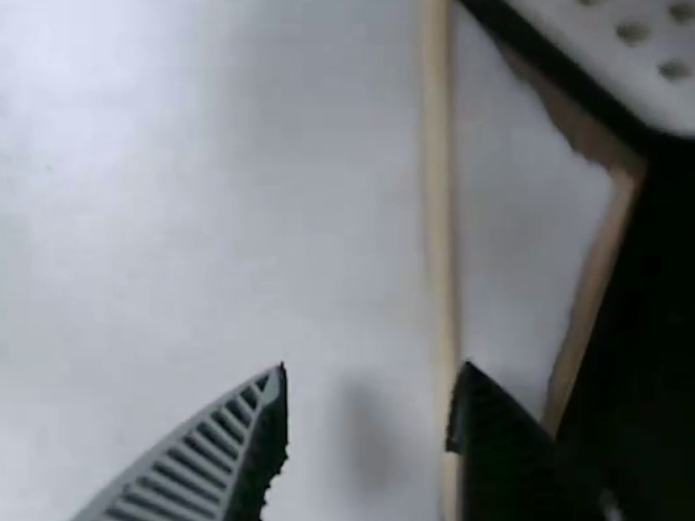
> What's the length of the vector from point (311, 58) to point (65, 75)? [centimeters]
5.4
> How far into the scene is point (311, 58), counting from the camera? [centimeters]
12.7
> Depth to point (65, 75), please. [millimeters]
129
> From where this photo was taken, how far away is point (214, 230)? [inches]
5.5
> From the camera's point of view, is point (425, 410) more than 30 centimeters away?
No
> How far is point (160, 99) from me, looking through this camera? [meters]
0.130
